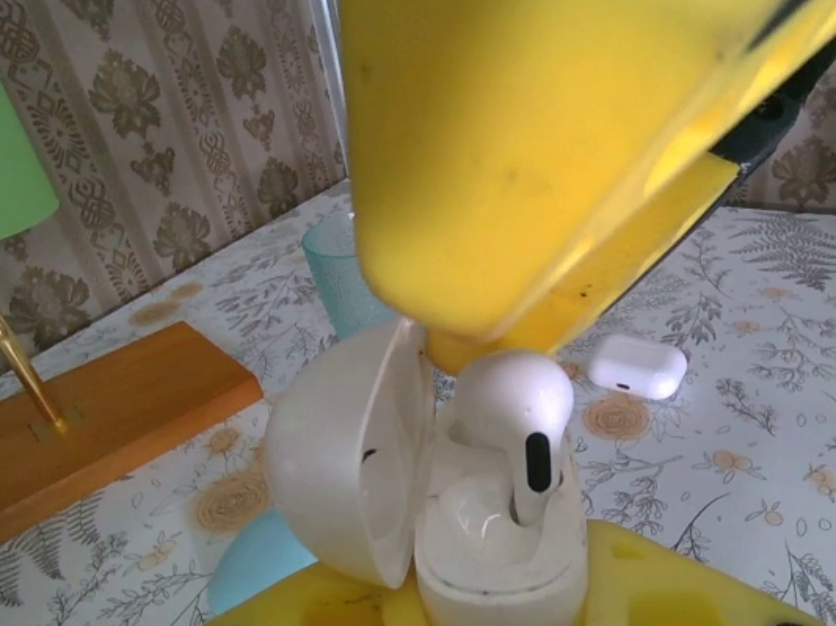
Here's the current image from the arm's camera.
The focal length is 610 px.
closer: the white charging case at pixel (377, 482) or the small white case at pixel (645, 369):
white charging case
